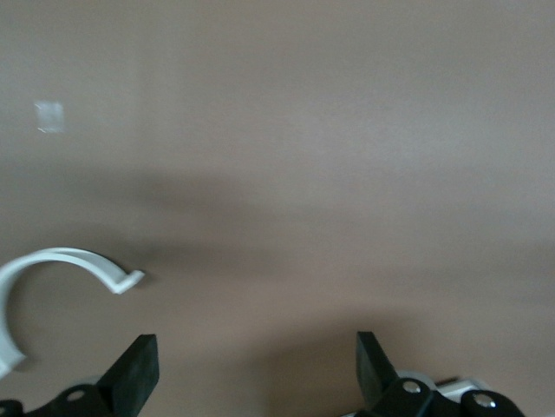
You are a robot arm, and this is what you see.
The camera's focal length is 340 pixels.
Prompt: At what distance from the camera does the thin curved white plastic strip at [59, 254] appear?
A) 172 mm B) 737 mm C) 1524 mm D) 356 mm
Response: D

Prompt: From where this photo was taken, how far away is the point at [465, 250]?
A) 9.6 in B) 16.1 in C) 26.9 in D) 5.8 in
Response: B

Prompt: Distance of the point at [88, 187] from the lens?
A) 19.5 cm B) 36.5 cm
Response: B

